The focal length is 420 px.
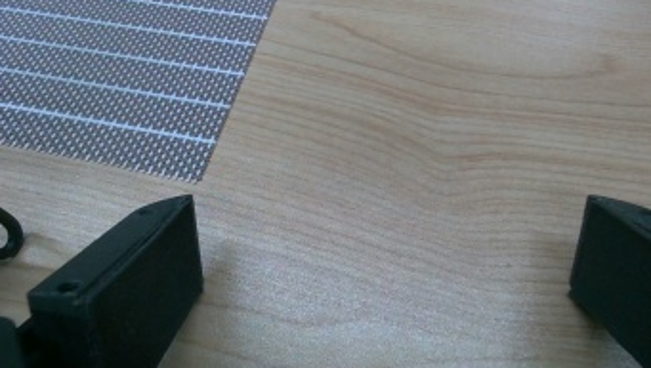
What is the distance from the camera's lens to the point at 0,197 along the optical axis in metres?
0.116

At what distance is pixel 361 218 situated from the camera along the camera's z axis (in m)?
0.107

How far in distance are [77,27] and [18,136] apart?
4.4cm

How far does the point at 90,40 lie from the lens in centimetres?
14.1

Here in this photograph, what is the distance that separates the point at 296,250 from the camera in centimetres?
10.3

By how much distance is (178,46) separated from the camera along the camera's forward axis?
0.450 feet

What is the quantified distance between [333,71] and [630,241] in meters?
0.091

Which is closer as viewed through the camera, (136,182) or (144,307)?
(144,307)

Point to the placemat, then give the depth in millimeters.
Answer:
[100, 56], 137 millimeters

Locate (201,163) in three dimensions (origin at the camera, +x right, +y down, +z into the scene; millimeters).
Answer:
(-34, -6, 117)

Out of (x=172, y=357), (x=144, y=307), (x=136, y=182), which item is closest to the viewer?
(x=144, y=307)

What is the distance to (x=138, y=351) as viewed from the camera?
0.067 meters

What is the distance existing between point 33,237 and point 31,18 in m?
0.084

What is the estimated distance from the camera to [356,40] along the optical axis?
0.135 meters

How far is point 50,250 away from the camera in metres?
0.108

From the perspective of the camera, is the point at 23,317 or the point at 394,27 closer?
the point at 23,317

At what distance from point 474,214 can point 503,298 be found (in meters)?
0.022

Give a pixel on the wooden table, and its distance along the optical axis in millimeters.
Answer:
[443,149], 115 millimeters

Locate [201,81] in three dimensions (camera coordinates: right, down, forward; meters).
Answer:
(-0.038, -0.032, 0.130)
